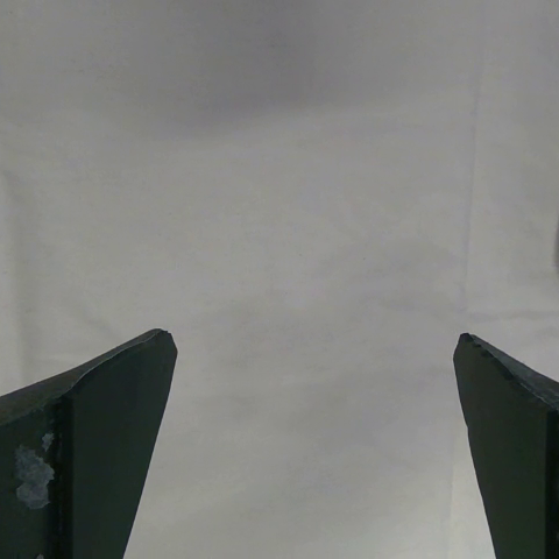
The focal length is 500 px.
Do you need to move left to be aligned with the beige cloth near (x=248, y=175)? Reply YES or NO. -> YES
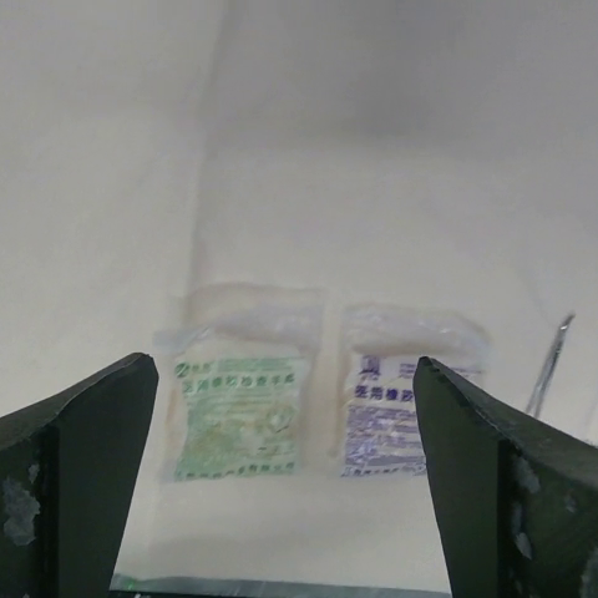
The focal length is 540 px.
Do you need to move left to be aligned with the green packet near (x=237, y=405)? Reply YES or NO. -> YES
